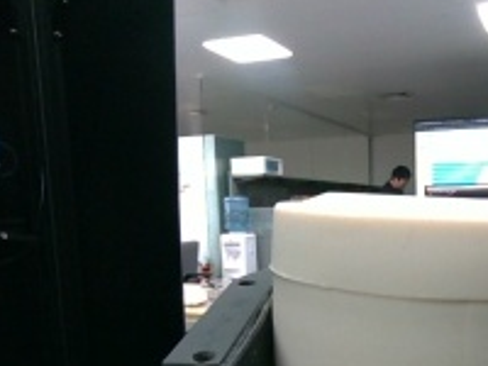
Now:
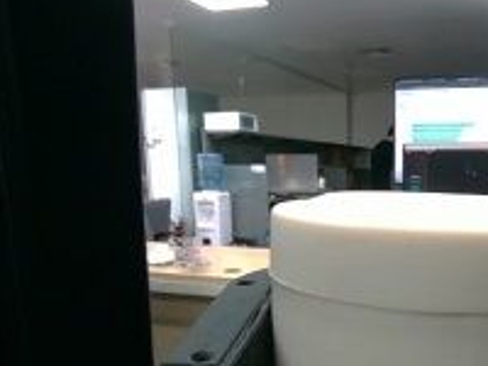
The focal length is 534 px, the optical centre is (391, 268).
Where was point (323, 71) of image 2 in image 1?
[345, 116]
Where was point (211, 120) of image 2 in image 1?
[237, 165]
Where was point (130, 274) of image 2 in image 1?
[167, 315]
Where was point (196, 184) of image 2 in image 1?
[223, 226]
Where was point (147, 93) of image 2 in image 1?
[180, 142]
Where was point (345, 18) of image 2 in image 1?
[366, 65]
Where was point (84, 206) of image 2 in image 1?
[125, 251]
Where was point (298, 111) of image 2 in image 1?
[321, 153]
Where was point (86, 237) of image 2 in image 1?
[127, 280]
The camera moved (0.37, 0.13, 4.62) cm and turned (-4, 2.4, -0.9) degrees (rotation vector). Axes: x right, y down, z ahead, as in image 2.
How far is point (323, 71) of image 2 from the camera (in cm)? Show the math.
Same point in image 1: (345, 116)
Lens distortion: small
Without the rotation = (345, 116) rotated by (4, -2.4, 0.9) degrees = (324, 73)
Shift in y = 73 - 71 = 2 px, too small to triangulate
Depth by eye: about 536.3 cm
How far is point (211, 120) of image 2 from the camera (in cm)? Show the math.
Same point in image 1: (237, 165)
Lens distortion: small
Without the rotation = (237, 165) rotated by (4, -2.4, 0.9) degrees = (212, 121)
Shift in x = 212 - 211 = 1 px, too small to triangulate
Depth by eye: about 470.8 cm
